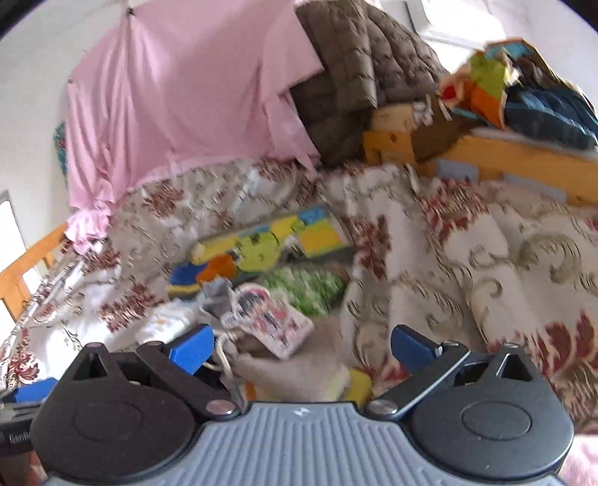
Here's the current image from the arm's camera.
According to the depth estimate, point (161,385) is 6.6 cm from the camera.
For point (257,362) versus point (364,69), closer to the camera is point (257,362).
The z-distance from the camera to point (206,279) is 48.6 cm.
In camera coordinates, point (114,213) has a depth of 86.1 cm.
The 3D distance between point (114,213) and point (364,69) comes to 98.5 cm.
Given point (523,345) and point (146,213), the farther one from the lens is point (146,213).
